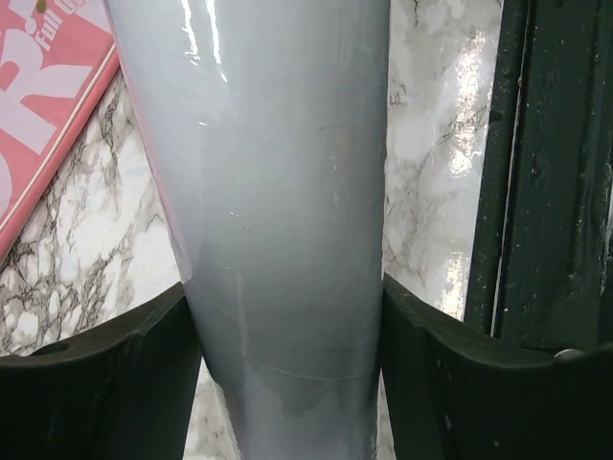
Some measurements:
- distance camera to pixel (294, 413): 10.7 cm
- Euclidean pixel (509, 123)–pixel (144, 212): 29.4 cm
- how much farther pixel (47, 154) is than pixel (351, 107): 23.2 cm
- distance camera to pixel (144, 212): 31.1 cm
- distance pixel (294, 413) to pixel (84, 239): 28.7 cm
- depth offset pixel (84, 239) relative to pixel (310, 241): 23.5 cm
- depth at pixel (509, 123): 27.3 cm
